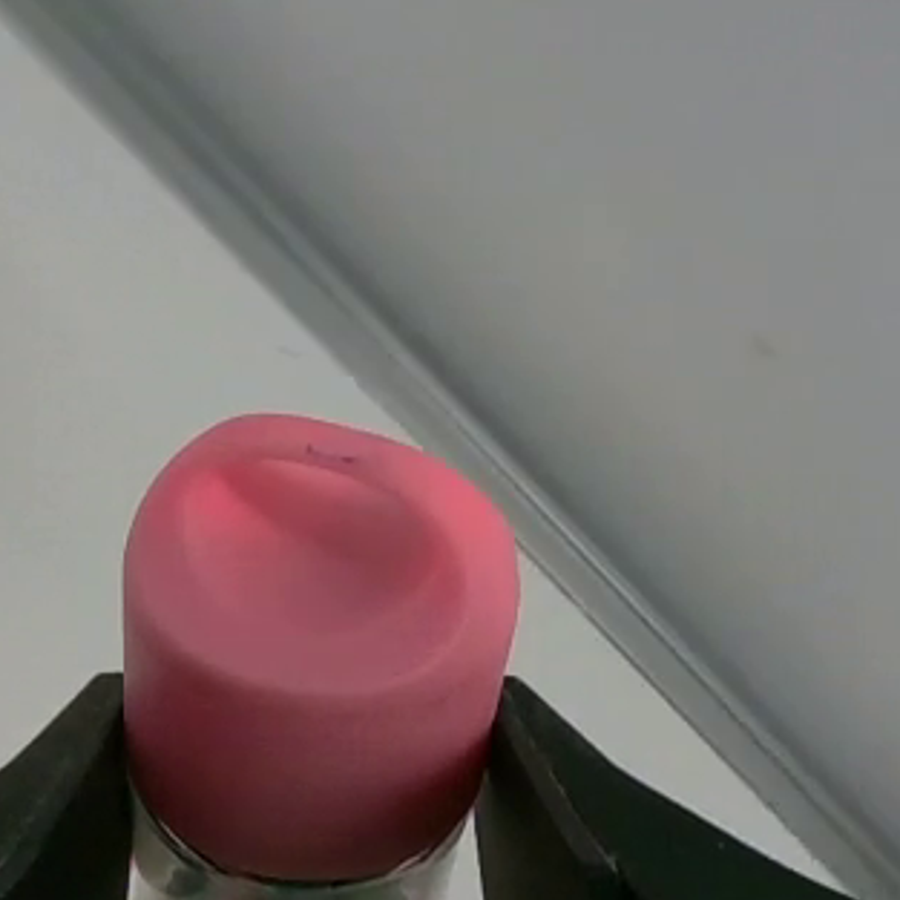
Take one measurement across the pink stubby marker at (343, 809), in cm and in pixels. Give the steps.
Real size ≈ 3.8 cm
Endpoints: (142, 808), (467, 811)
Size in the image = √((467 − 142)² + (811 − 808)²) = 325 px
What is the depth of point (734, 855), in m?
0.08
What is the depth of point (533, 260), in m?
0.57
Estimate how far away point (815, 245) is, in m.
0.50
